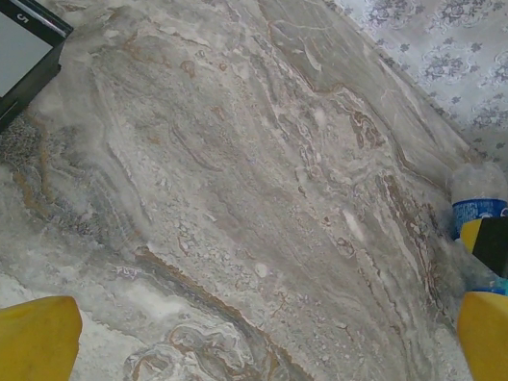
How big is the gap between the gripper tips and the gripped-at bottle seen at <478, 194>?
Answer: 39.1 centimeters
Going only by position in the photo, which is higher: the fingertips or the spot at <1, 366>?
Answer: the fingertips
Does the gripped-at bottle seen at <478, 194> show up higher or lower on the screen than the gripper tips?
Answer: higher
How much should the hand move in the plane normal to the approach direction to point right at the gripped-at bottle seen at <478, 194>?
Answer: 23.0 centimeters to the right, then 12.4 centimeters down
